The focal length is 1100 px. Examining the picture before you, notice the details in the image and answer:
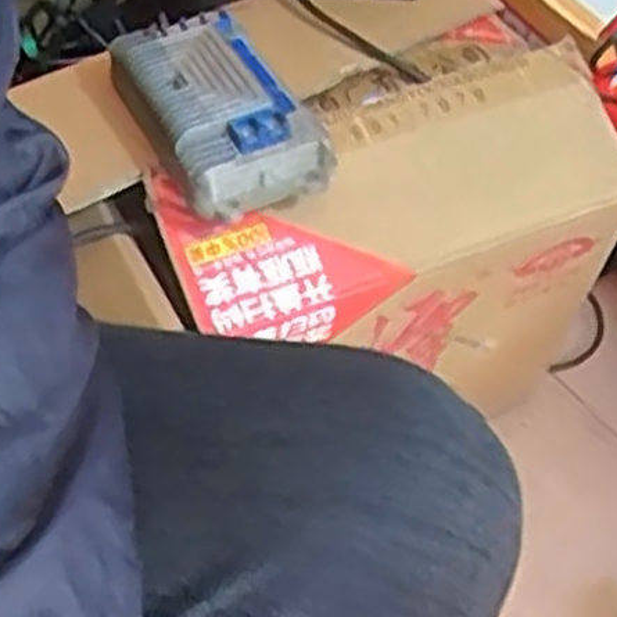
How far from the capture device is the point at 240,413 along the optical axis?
13.49 inches

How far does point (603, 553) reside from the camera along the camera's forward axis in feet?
2.892

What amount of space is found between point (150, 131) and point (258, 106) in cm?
6.9

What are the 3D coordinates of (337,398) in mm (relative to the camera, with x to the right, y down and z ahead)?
(9, 28, 351)

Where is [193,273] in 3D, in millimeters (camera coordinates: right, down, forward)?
(-67, -20, 637)

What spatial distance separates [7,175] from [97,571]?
113mm

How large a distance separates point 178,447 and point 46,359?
2.06 inches

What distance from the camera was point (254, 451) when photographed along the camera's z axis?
0.333 metres

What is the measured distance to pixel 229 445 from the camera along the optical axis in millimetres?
335

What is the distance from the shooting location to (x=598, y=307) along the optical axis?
1.009m

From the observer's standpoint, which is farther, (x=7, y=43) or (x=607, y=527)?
(x=607, y=527)

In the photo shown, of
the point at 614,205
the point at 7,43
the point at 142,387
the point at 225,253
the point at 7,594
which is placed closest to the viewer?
the point at 7,594

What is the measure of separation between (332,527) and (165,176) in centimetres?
36.0

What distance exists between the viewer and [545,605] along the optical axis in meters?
0.856

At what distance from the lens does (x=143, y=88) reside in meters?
0.643

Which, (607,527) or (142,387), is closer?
(142,387)

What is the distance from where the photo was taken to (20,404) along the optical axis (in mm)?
295

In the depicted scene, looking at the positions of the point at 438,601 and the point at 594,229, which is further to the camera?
the point at 594,229

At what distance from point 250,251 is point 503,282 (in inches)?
7.39

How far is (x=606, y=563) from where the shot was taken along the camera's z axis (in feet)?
2.881

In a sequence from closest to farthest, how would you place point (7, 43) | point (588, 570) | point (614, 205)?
point (7, 43) < point (614, 205) < point (588, 570)

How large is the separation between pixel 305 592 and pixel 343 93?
1.480 ft

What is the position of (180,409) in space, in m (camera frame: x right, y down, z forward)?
(-0.039, 0.031, 0.341)
